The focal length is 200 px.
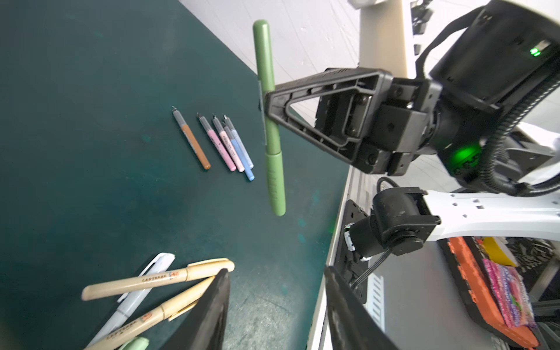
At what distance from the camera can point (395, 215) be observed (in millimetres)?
299

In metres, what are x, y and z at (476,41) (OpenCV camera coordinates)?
(0.156, -0.092, 0.152)

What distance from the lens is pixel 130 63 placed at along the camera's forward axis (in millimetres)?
344

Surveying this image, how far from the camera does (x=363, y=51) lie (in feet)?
0.55

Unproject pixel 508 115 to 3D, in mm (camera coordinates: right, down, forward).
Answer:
(186, -39, 157)

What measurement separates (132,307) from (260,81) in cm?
21.7

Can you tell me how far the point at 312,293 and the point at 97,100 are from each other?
40.6 centimetres

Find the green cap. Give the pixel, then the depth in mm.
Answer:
[276,184], 157 mm

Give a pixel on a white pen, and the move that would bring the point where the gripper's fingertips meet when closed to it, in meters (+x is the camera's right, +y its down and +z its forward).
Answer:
(134, 301), offset (-0.131, 0.065, 0.088)

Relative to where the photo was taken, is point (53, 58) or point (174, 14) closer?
point (53, 58)

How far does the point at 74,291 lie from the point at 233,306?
0.15 metres

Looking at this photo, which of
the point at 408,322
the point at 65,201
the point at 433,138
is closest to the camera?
the point at 433,138

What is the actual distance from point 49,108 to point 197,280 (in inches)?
10.49

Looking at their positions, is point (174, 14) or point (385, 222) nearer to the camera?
point (385, 222)

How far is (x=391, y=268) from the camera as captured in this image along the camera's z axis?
1.391 feet

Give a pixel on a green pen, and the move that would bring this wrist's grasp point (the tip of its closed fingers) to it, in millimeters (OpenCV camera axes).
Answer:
(273, 145), offset (-1, -66, 49)

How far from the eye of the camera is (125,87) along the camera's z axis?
0.31 metres

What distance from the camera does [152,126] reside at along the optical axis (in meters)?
0.30

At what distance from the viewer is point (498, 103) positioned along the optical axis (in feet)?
0.51

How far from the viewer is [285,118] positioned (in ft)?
0.45
